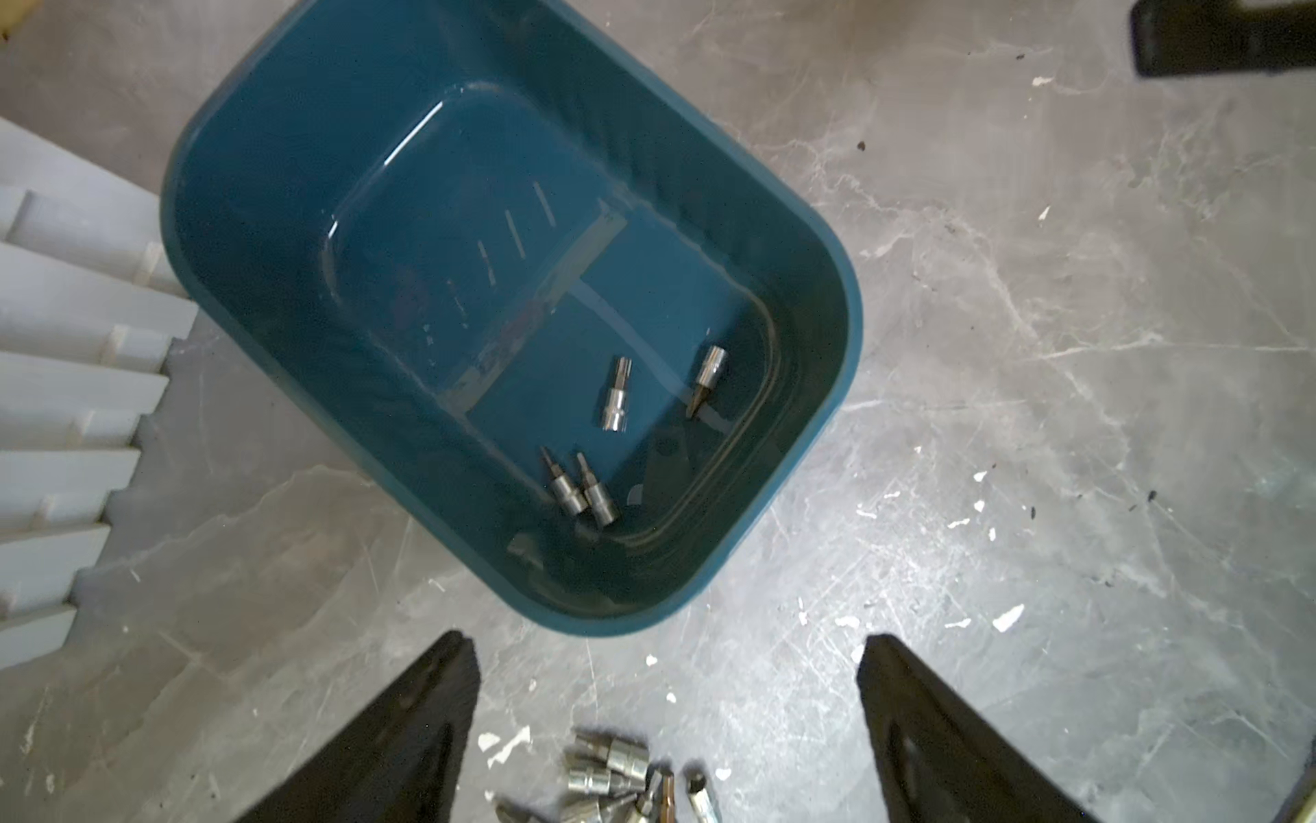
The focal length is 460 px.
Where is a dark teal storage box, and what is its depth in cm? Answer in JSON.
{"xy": [454, 212], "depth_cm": 23.0}
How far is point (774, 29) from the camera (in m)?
0.245
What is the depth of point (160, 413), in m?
0.227
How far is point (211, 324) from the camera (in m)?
0.231
